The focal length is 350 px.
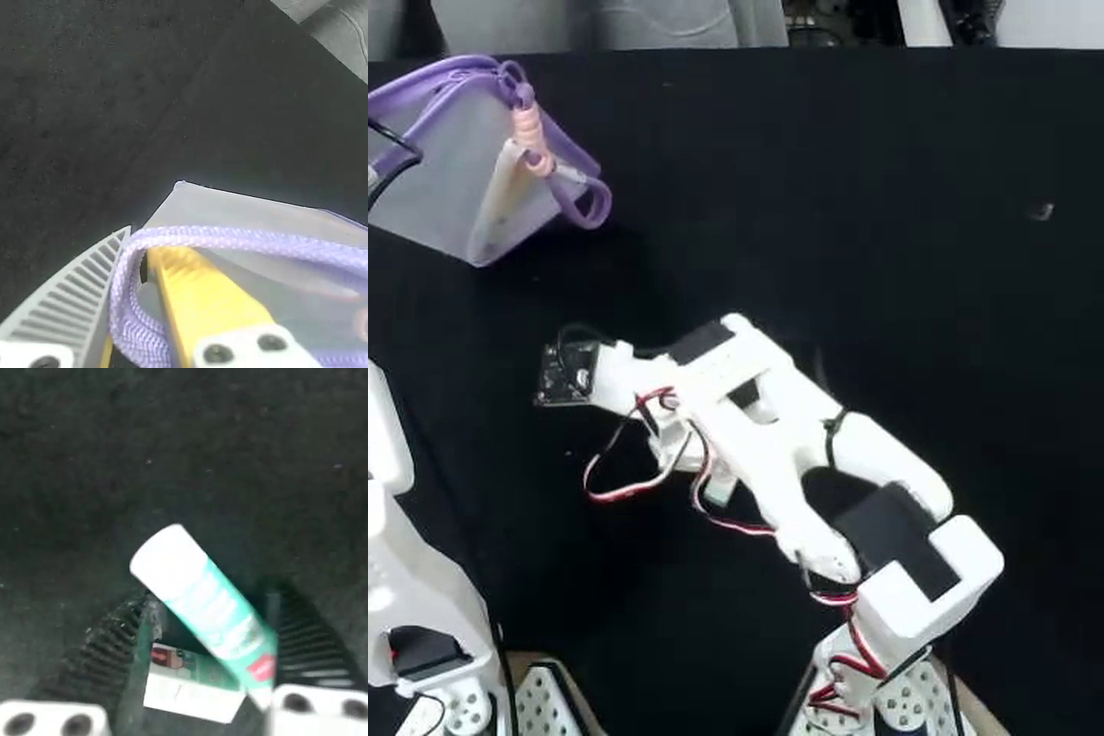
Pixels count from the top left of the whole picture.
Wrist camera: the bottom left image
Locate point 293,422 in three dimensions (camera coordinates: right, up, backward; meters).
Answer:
(0.032, 0.038, -0.100)

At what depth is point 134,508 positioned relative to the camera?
0.112m

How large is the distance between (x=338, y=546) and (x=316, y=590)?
1.8cm

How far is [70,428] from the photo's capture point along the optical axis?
10.2 cm

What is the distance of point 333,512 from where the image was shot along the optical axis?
11.1cm

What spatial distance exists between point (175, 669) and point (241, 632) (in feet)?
0.096

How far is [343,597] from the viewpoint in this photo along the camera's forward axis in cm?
12.4

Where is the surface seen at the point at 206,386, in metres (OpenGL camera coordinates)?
(0.006, 0.046, -0.097)

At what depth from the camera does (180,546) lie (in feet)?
0.376

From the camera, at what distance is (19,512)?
4.46 inches

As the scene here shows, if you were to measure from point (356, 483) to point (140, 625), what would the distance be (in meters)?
0.080

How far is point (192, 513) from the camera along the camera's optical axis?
11.2cm

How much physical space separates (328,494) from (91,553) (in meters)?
0.080

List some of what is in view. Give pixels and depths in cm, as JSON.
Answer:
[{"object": "small labelled block", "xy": [185, 686], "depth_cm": 12.5}, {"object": "green-and-white tube", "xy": [185, 575], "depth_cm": 11.4}]

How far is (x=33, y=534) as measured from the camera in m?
0.116
